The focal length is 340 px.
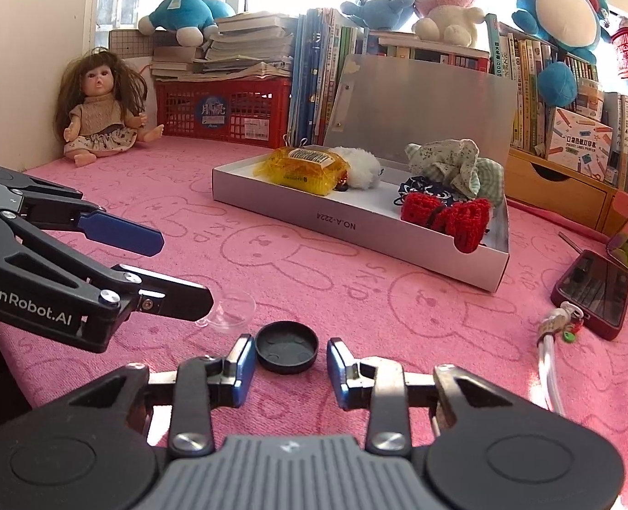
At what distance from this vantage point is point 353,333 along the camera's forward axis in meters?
0.195

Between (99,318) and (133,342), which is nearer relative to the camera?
(99,318)

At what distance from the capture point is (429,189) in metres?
0.353

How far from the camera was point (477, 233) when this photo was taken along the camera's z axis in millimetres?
252

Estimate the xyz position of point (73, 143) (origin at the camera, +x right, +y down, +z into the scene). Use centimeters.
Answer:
(-44.1, -21.1, 49.4)

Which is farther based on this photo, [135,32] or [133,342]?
[135,32]

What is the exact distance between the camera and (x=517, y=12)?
1.339ft

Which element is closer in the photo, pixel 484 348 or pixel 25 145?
pixel 484 348

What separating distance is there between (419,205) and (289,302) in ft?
0.497

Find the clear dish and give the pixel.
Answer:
(233, 314)

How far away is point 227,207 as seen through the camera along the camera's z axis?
34.7 cm

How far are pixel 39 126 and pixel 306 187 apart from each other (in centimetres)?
56.6

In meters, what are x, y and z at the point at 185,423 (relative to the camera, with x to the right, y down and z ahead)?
(-0.026, 0.035, 0.061)

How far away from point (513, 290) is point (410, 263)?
98 millimetres

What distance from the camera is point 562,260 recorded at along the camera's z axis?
1.084 feet

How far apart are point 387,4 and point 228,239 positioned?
0.562 meters

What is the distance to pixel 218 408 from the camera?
0.139m

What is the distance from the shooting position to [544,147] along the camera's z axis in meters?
0.486

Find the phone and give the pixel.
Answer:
(594,293)
